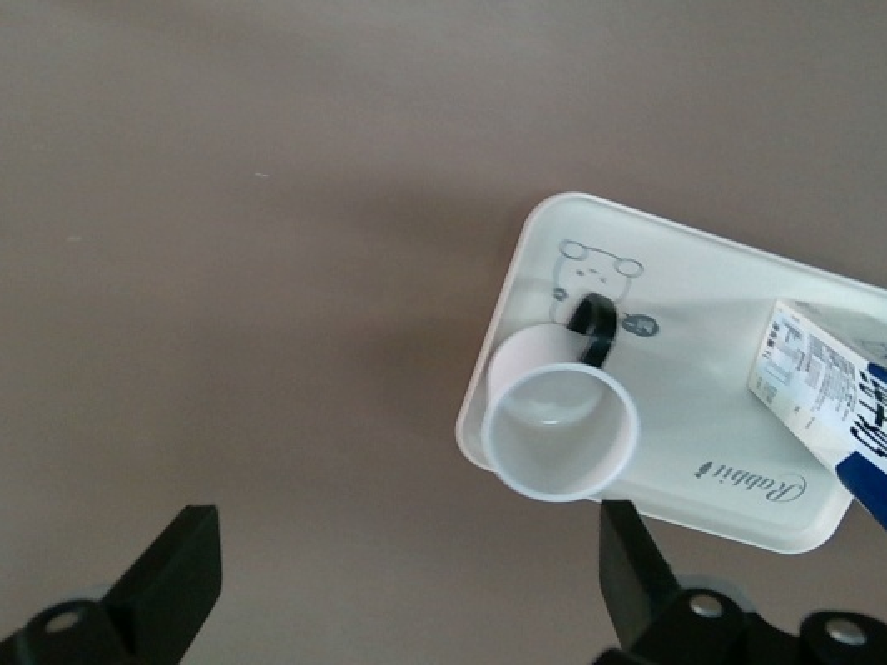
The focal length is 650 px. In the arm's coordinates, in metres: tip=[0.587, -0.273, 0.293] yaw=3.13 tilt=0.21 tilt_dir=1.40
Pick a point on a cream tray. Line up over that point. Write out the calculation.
Cream tray: pixel (673, 406)
Where the gripper would land: (453, 239)
Gap right in the image ≈ 0.162 m
Gap up in the image ≈ -0.130 m
Image right, in the arm's axes = (cos(yaw), sin(yaw)) = (cos(3.13), sin(3.13)) = (-1.000, 0.012)
Image up, in the arm's axes = (-sin(yaw), cos(yaw)) = (-0.012, -1.000)
Move = gap right * image right + gap up * image up = 0.162 * (-1.000, 0.012) + (-0.130) * (-0.012, -1.000) = (-0.160, 0.132) m
Goal = tip + move = (0.587, -0.273) + (-0.160, 0.132) = (0.427, -0.141) m
Distance to move = sqrt((-0.160)^2 + 0.132^2) = 0.207 m
Lined up to begin with (within 0.02 m)? 0.207 >= 0.02, so no
